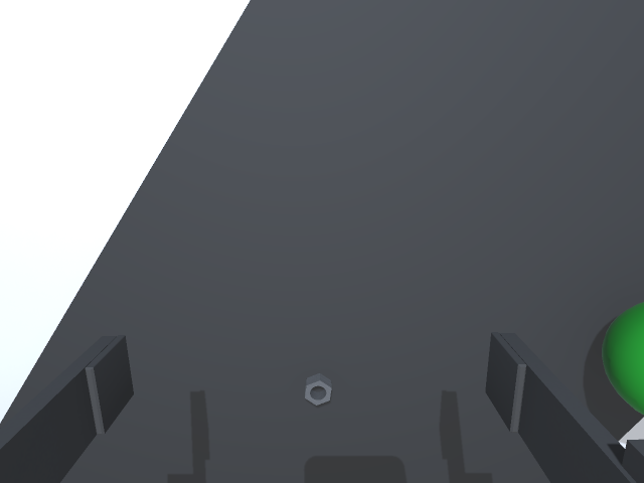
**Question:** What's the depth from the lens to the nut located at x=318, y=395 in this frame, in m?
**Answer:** The depth is 0.213 m.

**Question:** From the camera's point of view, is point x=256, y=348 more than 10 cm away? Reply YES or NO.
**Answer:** YES

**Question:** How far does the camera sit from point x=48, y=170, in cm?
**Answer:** That's 18.6 cm.

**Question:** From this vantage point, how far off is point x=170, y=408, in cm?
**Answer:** Around 21.8 cm.

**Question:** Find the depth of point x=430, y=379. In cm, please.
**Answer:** Approximately 21.6 cm.

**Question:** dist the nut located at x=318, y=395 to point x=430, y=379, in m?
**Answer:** Close to 0.059 m.

